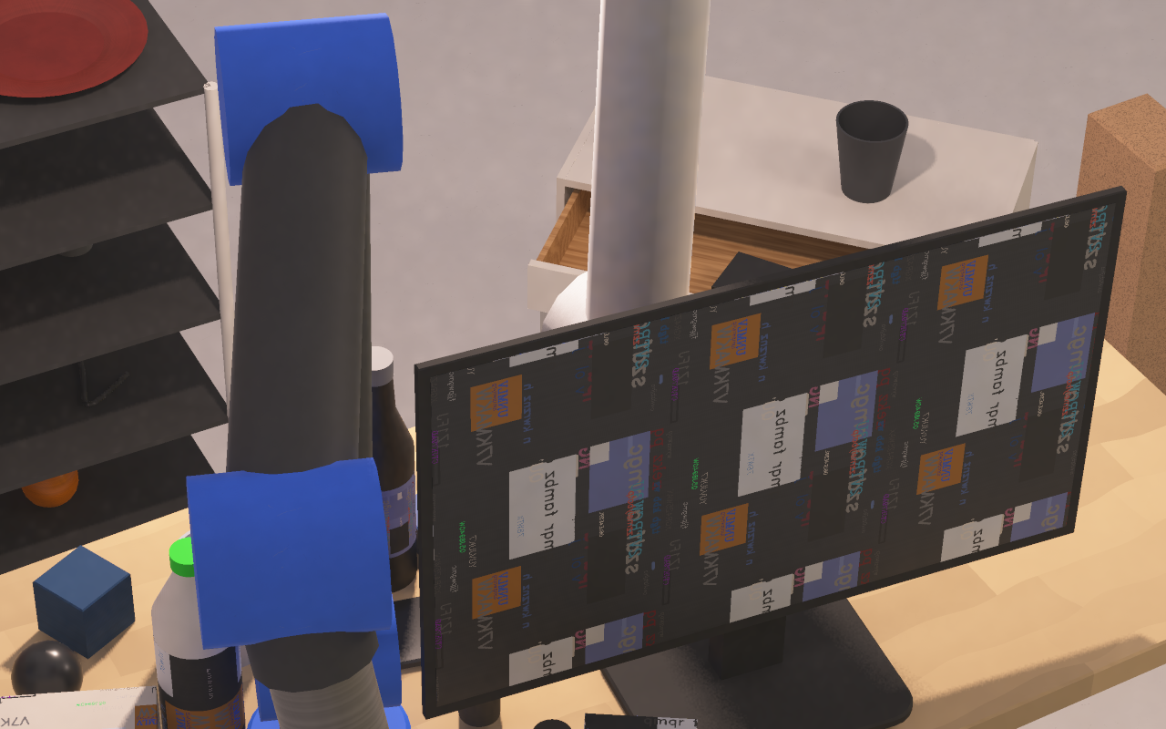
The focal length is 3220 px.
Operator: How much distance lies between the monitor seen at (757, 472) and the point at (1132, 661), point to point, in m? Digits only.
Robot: 0.41
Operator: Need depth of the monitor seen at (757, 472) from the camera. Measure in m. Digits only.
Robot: 2.45
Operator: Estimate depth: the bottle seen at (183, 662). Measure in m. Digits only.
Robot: 2.45
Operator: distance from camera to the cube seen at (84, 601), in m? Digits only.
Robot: 2.59
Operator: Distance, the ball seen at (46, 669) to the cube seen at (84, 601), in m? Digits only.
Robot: 0.08
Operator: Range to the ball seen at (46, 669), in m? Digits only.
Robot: 2.53
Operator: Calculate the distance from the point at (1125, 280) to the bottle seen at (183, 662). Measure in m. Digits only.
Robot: 1.62
